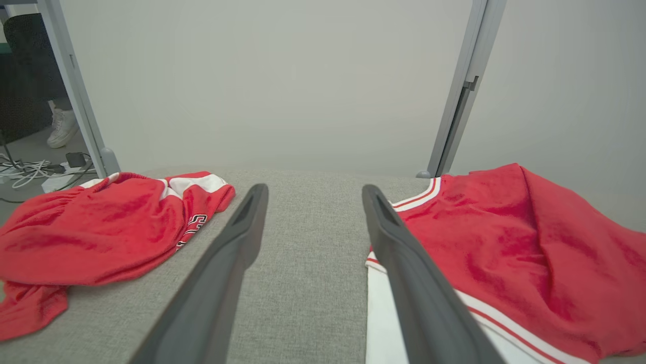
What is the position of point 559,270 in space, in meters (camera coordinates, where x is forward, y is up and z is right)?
(0.202, -0.078, 0.204)

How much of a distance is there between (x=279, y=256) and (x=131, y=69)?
27.19 inches

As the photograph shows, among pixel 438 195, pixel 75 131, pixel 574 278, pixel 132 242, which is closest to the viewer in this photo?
pixel 574 278

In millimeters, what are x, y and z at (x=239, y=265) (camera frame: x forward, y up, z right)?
(74, -26, -25)

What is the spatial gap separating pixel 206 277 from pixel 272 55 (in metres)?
0.62

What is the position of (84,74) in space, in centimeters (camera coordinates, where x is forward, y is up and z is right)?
(63.5, 28.3, -63.9)

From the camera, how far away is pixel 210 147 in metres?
0.72

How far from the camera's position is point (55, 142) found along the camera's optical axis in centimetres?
124.0

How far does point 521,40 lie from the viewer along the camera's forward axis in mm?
531

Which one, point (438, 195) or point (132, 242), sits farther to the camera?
point (438, 195)

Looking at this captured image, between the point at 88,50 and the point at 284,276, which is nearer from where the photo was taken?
the point at 284,276

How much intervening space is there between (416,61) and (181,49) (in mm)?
565

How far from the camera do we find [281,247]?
25.2 centimetres

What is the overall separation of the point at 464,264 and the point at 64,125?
1922 millimetres

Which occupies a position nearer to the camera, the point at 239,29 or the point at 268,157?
the point at 239,29

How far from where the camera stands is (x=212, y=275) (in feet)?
0.21

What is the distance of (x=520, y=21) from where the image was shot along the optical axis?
0.51 m

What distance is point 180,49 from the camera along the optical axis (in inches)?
23.36

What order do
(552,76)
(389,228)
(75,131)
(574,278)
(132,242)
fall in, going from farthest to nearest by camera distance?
(75,131) → (552,76) → (132,242) → (574,278) → (389,228)

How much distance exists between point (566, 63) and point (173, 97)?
3.193 feet

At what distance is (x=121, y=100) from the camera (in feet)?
2.19

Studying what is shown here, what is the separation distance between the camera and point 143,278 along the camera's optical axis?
217 millimetres

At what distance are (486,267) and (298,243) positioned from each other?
0.17 metres
